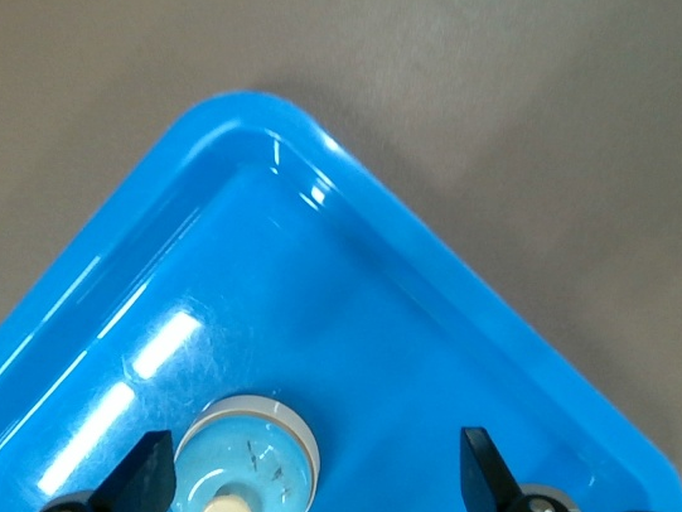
3D dist the point at (376, 241) to the bell @ (245, 476)	10.7 cm
3D dist the point at (17, 421) to the point at (9, 293)	5.9 cm
3D dist the point at (414, 477) to the point at (546, 97)	18.2 cm
